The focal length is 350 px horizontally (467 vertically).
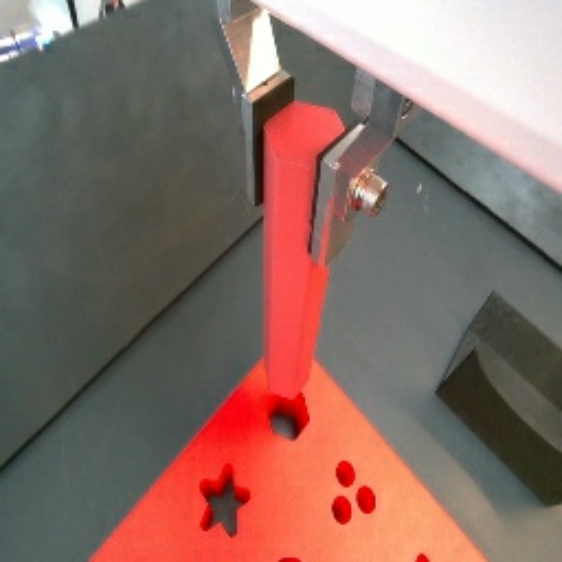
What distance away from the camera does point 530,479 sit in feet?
1.017

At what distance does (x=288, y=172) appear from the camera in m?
0.126

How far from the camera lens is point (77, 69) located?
294 mm

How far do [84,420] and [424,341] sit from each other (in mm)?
348

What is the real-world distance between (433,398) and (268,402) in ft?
0.582

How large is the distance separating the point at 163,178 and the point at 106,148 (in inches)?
2.17

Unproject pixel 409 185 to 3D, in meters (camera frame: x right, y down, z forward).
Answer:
(0.190, -0.103, 0.482)

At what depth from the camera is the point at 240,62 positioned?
124 mm

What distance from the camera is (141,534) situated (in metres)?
0.235

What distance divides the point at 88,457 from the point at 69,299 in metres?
0.106

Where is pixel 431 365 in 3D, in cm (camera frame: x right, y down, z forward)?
(16.7, 6.6, 36.4)

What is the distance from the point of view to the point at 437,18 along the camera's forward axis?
0.218ft

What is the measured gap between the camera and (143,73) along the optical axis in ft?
1.070

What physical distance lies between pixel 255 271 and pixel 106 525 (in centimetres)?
23.0

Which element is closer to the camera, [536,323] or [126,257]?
[126,257]

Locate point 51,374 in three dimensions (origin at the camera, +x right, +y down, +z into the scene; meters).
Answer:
(-0.196, 0.060, 0.300)

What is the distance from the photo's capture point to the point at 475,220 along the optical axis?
46.3 cm

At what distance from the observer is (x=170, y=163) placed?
34.8 cm

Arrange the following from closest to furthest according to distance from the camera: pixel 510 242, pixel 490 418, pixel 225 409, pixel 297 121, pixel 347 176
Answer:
pixel 347 176, pixel 297 121, pixel 225 409, pixel 490 418, pixel 510 242

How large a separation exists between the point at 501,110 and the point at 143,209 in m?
0.323

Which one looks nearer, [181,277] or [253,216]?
[181,277]

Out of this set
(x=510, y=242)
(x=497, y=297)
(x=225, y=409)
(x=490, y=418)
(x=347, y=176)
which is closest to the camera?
(x=347, y=176)

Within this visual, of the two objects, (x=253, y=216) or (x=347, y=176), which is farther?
(x=253, y=216)
